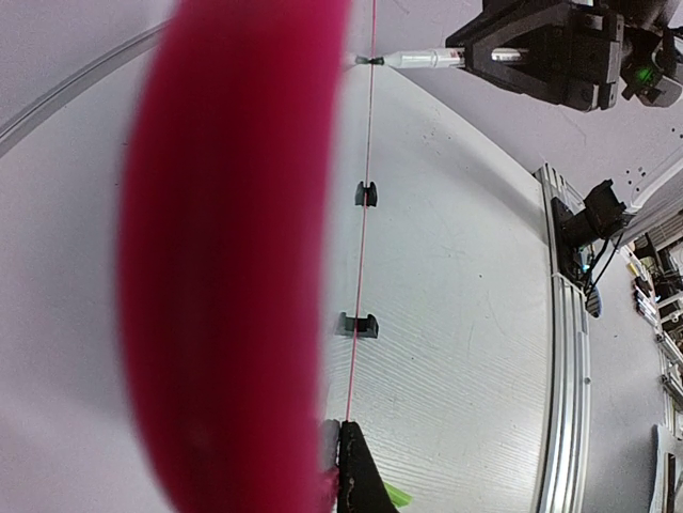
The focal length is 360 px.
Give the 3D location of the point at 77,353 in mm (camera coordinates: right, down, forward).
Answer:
(-195, 79, 223)

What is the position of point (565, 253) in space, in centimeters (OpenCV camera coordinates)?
(42.0, 0.7, 56.4)

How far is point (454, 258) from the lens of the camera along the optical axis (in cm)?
44.4

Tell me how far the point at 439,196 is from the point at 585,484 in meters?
0.475

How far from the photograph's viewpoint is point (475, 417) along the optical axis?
1.125ft

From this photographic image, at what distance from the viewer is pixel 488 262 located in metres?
0.472

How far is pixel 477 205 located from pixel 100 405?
1.754 ft

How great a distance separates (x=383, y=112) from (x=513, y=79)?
1.269 ft

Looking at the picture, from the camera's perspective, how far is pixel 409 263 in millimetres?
407

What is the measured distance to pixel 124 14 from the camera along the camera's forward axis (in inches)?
14.28

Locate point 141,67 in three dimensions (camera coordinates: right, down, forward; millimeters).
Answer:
(-244, -232, 380)

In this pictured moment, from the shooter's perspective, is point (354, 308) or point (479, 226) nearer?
point (354, 308)

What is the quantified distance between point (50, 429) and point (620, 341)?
2.826ft

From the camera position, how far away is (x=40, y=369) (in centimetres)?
20.3

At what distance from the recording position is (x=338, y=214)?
39.7 centimetres

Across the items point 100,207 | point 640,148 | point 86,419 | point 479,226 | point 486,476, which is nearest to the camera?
point 86,419

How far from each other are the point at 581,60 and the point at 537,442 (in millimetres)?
419

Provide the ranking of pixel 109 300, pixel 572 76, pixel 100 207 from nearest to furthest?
pixel 572 76 → pixel 109 300 → pixel 100 207

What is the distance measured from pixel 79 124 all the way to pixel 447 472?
0.521m

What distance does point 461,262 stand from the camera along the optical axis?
1.466 ft

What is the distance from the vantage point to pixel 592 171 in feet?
2.162

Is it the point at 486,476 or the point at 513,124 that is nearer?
the point at 486,476

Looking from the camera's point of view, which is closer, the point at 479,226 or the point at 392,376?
the point at 392,376
